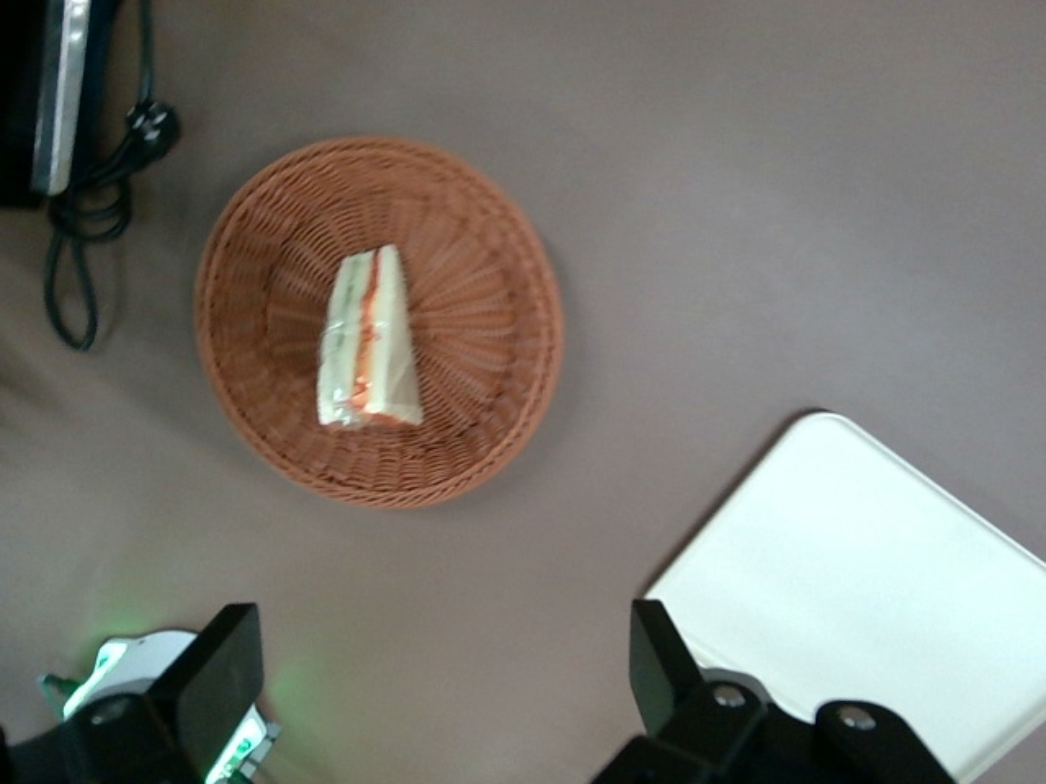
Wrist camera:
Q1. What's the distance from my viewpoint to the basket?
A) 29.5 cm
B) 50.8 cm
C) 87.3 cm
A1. B

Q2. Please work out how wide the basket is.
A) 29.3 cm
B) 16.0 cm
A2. A

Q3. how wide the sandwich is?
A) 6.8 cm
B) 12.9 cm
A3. A

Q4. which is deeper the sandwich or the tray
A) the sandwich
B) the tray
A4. B

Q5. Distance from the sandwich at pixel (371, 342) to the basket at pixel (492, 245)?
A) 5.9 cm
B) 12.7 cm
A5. B

